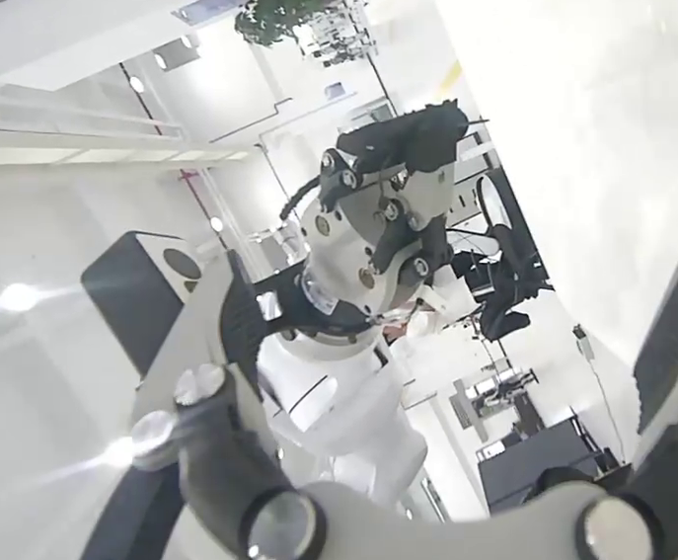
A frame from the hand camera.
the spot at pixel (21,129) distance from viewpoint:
4.91 m
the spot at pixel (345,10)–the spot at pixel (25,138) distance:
3.44 m
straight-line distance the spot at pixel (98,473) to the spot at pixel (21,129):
3.22 m
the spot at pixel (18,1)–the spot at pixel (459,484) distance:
6.55 m
